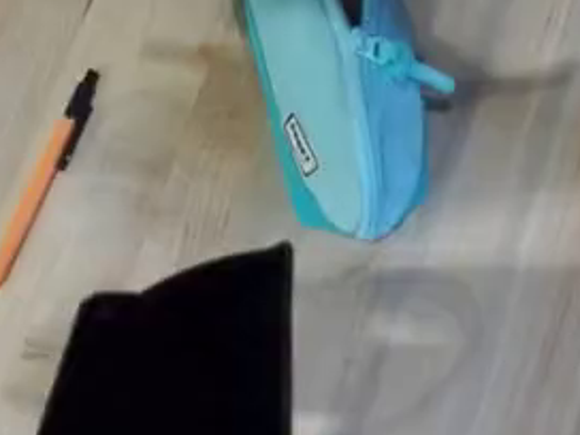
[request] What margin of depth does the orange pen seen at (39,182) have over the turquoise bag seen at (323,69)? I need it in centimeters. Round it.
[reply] 9
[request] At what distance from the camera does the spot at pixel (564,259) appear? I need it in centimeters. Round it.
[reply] 42
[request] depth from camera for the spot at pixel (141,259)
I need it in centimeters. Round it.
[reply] 46
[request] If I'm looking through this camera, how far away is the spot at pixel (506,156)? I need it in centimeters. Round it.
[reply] 44
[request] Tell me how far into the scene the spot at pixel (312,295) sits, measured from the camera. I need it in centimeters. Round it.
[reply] 44
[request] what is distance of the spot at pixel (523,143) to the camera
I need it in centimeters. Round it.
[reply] 44
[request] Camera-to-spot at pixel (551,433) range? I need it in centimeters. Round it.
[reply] 41
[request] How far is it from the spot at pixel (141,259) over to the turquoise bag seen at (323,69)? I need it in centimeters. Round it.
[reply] 16
